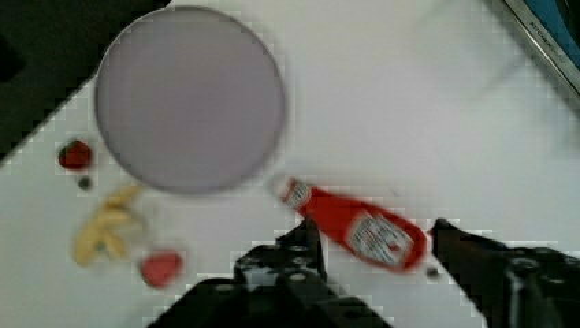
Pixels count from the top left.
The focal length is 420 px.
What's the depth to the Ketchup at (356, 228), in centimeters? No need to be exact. 53 centimeters
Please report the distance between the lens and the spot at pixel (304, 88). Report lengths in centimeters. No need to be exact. 56 centimeters
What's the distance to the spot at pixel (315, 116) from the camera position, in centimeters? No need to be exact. 56 centimeters
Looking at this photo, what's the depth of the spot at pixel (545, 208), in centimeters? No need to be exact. 56 centimeters
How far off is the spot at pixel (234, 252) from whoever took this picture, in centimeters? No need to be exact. 56 centimeters
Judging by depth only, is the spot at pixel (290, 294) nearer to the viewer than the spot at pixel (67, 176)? Yep
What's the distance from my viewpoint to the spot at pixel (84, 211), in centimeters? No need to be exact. 55 centimeters
